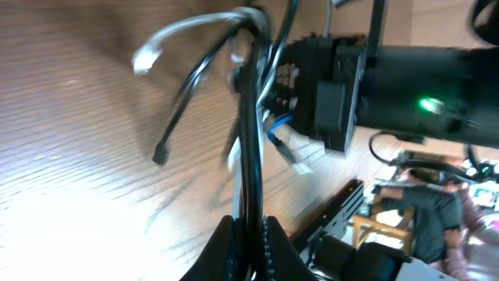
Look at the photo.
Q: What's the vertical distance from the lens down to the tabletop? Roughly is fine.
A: 243 millimetres
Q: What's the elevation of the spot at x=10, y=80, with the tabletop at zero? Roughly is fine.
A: 0 millimetres
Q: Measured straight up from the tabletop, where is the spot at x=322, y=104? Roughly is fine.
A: 160 millimetres
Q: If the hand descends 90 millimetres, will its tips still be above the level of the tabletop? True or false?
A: true
